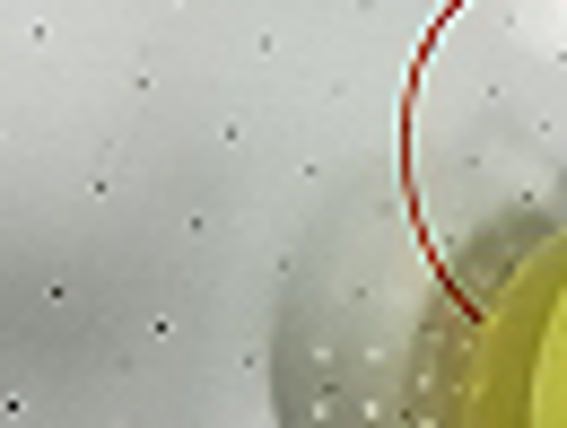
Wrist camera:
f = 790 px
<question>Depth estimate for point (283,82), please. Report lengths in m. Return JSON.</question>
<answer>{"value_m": 0.214}</answer>
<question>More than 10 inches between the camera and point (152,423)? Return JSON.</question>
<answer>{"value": false}</answer>
